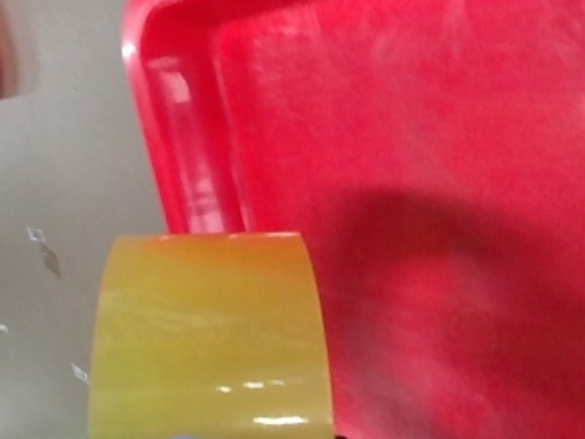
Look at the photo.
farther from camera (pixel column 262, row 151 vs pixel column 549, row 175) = pixel column 262, row 151
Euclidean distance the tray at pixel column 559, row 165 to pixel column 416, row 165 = 2 inches
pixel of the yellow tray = not found
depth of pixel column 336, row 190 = 9 inches
